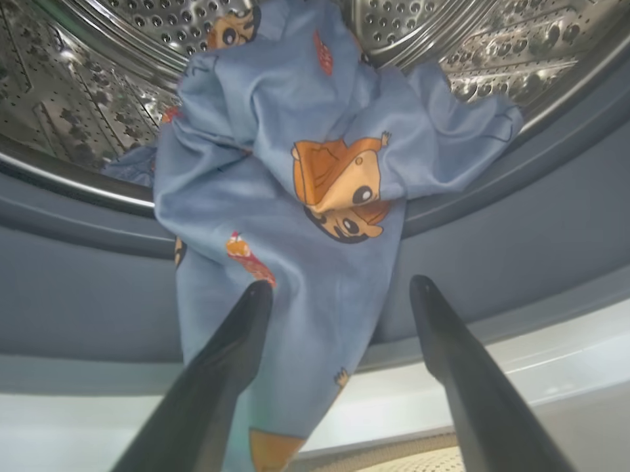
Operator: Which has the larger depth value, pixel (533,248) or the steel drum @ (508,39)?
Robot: the steel drum @ (508,39)
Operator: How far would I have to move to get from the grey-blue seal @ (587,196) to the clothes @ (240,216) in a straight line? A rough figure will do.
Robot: 0.13 m
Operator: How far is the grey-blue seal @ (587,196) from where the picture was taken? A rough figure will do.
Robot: 0.10 m
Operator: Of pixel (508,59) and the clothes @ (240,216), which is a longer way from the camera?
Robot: pixel (508,59)
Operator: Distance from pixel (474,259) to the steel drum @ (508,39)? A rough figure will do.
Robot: 0.28 m
